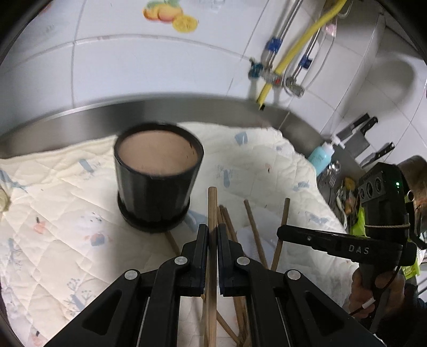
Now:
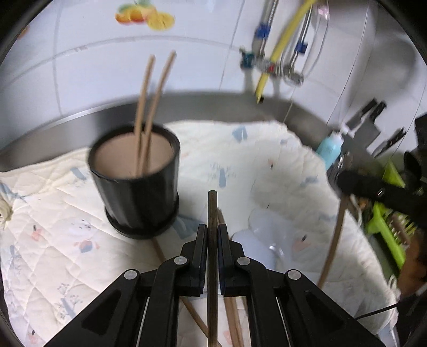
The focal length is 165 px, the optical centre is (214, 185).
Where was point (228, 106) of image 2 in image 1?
[233, 111]
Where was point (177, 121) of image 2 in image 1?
[186, 122]
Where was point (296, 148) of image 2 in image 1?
[290, 154]
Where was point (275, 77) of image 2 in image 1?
[277, 87]
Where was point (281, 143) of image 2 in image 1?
[277, 149]
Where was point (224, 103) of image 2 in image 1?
[230, 108]
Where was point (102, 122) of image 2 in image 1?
[116, 116]
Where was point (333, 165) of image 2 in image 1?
[323, 172]
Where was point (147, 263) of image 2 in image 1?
[163, 254]
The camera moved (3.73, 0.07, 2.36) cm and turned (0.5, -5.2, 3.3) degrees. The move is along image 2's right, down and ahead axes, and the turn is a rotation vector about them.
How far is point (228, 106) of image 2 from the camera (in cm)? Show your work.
In image 1: (233, 111)
Lens distortion: too large to triangulate
Estimated depth: about 34.9 cm
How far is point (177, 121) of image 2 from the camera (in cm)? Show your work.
In image 1: (186, 122)
Lens distortion: too large to triangulate
Estimated depth: about 30.2 cm
